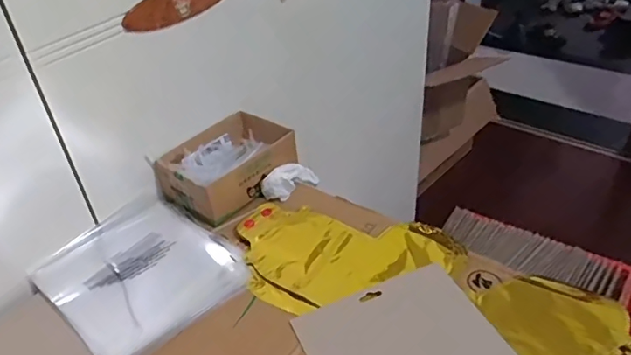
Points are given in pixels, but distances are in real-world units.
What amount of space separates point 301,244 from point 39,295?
13.74 inches

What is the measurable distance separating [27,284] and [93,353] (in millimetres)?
166

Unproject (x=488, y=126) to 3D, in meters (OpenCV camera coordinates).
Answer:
(0.741, -0.221, 2.319)

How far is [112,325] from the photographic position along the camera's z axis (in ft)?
1.911

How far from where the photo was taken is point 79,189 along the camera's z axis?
0.675m

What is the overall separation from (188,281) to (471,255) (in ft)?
1.181

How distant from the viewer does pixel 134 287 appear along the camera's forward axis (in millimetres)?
632

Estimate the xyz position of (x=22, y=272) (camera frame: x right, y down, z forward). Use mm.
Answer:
(-387, 125, 636)

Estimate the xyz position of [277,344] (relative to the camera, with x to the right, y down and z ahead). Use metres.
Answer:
(-0.043, 0.185, 0.563)

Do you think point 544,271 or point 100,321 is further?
point 544,271

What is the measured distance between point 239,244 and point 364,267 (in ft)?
0.555

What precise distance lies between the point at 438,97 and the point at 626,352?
117.9 centimetres

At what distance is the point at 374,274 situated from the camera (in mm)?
634

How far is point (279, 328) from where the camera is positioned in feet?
1.909

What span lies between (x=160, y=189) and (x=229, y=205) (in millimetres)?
126

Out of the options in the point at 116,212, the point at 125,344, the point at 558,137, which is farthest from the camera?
the point at 558,137

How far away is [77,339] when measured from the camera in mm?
569

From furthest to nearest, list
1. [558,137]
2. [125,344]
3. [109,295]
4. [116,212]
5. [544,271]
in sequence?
[558,137], [544,271], [116,212], [109,295], [125,344]

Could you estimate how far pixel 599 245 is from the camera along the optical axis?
92.62 inches

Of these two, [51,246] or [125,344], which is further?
[51,246]

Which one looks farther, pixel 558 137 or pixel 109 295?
pixel 558 137

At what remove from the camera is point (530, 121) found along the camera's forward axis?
8.493 feet

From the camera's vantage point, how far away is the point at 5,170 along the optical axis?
1.978 ft
